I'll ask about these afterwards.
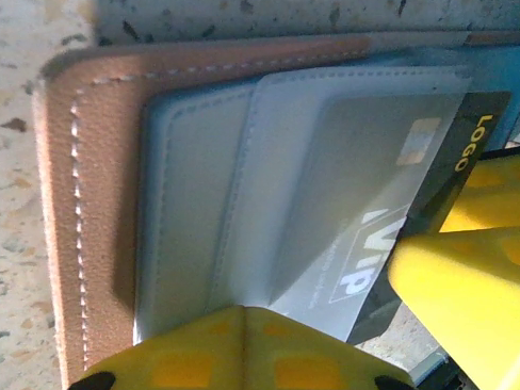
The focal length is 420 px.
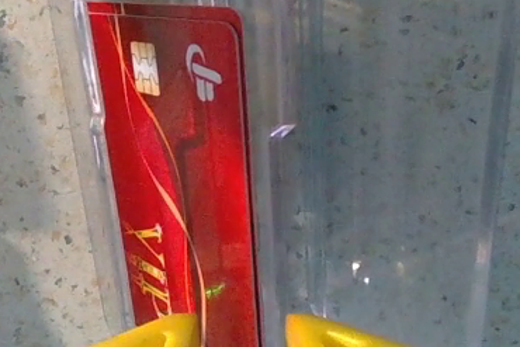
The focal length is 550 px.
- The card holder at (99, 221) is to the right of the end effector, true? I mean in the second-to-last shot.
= No.
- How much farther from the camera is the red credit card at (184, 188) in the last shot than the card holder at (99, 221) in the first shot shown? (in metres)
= 0.053
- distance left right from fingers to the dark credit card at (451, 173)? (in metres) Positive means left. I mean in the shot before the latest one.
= -0.056
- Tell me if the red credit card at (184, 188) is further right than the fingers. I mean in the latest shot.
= No.
